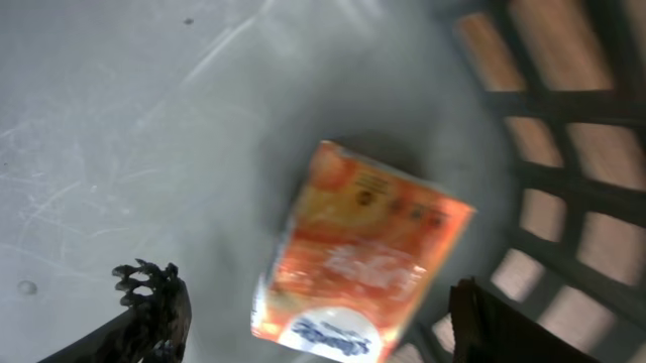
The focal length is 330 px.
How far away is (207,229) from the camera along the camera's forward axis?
4.98 inches

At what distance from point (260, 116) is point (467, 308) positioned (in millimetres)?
87

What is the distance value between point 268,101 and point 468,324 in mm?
90

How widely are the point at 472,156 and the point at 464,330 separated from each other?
58 mm

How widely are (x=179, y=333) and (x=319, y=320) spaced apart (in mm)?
44

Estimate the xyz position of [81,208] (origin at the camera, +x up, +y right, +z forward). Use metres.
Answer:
(-0.010, -0.089, 0.119)

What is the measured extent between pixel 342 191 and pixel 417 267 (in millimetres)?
36

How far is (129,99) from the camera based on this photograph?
0.356 ft

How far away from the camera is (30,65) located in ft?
0.336

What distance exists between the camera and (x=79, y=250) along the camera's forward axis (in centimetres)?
12.4

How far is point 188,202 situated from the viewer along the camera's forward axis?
4.81 inches

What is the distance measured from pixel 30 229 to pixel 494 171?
169mm

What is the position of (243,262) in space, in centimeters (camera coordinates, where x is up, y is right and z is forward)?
(-3.3, -3.3, 13.3)

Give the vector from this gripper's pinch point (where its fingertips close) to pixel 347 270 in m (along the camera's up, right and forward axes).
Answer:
(0.005, 0.009, 0.010)

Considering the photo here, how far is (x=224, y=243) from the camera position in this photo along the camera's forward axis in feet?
0.424

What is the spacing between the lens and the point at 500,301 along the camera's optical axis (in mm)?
77

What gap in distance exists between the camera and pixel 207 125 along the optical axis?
0.114m

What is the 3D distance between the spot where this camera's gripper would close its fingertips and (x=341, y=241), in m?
0.018

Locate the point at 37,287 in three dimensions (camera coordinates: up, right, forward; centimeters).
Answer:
(-4.2, -11.3, 12.8)

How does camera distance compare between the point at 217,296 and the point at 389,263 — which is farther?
the point at 217,296

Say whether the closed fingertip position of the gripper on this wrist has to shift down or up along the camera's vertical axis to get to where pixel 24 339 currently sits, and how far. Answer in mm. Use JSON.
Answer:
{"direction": "down", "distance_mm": 31}

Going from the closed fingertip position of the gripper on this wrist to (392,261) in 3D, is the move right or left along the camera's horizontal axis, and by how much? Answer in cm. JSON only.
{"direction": "right", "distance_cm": 2.3}

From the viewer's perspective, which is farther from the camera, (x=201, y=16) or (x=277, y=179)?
(x=277, y=179)

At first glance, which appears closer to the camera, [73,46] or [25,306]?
[73,46]

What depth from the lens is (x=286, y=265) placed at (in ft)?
0.343
